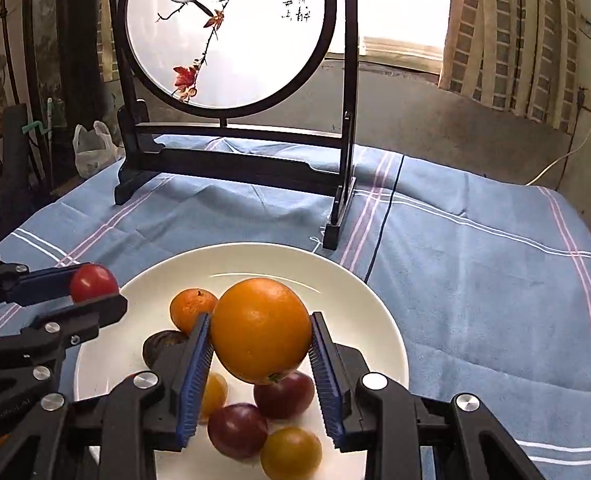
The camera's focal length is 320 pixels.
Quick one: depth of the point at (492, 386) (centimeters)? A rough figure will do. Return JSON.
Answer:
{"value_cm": 22}
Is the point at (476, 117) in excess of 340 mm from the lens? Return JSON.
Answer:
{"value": true}
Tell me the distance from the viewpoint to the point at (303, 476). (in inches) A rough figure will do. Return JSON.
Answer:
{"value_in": 6}
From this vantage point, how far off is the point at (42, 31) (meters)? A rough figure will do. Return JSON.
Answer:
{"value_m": 0.96}
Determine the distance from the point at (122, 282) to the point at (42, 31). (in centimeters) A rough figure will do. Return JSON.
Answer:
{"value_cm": 168}
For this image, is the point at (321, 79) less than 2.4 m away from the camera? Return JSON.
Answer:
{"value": true}
